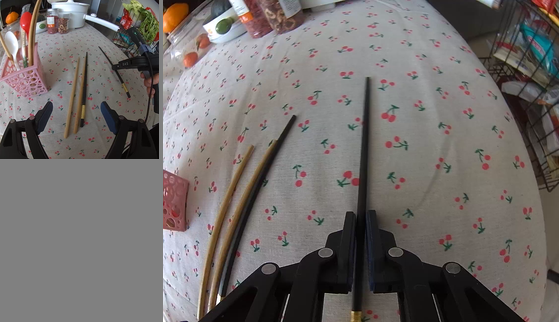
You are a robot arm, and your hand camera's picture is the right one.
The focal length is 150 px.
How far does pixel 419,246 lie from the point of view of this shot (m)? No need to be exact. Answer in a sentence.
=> Pixel 419,246 is at a depth of 0.11 meters.
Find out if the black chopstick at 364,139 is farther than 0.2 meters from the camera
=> nope
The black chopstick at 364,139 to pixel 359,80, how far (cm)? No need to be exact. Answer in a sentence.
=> In the real scene, the black chopstick at 364,139 and pixel 359,80 are separated by 7 centimeters, point to point.
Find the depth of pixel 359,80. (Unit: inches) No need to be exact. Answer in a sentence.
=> In this image, the depth of pixel 359,80 is roughly 6 inches.
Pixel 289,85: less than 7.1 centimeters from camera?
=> nope
